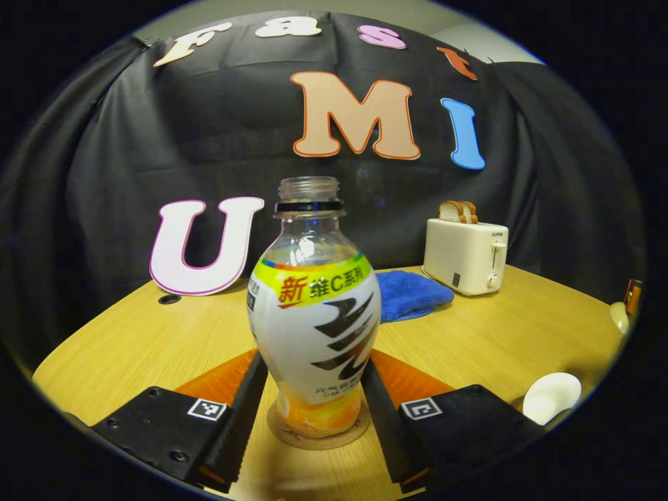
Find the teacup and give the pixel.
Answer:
(552,396)

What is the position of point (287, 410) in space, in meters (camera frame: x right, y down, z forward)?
(-0.030, 0.133, 0.120)

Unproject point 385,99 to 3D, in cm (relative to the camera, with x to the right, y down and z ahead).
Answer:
(17.7, -53.3, 53.4)

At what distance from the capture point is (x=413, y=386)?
89mm

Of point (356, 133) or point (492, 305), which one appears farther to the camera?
point (356, 133)

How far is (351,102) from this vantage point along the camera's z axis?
0.516 m

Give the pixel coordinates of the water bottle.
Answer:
(314, 320)

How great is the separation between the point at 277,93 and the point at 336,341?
0.695m

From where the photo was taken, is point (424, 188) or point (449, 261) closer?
point (449, 261)

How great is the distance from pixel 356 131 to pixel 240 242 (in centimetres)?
46.4

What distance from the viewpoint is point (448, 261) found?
45.5 centimetres

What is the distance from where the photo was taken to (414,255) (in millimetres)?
661

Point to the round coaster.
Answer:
[350, 433]

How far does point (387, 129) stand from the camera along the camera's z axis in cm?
55.8

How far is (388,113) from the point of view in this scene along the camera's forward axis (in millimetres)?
547

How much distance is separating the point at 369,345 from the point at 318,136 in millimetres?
588

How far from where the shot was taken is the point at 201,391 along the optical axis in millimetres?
73

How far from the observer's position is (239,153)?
0.502m

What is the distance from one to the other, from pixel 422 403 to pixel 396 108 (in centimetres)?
77.0

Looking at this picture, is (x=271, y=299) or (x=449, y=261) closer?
(x=271, y=299)
